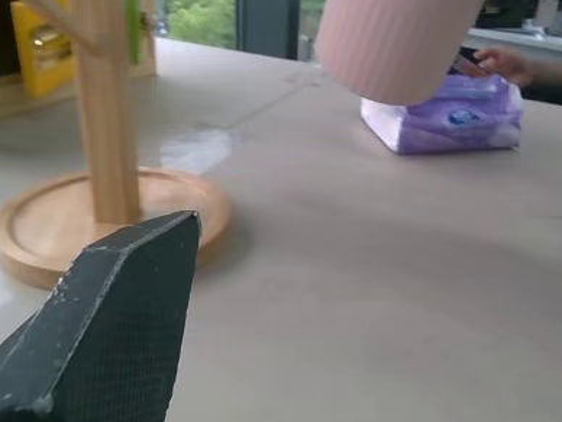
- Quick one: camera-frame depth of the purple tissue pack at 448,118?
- about 46.8 centimeters
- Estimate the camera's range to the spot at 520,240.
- about 35.5 centimeters
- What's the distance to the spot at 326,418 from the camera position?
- about 23.1 centimeters
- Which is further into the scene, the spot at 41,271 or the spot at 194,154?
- the spot at 194,154
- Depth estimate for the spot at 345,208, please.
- about 39.1 centimeters
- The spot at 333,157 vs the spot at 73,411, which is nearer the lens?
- the spot at 73,411
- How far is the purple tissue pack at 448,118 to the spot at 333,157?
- about 10.2 centimeters
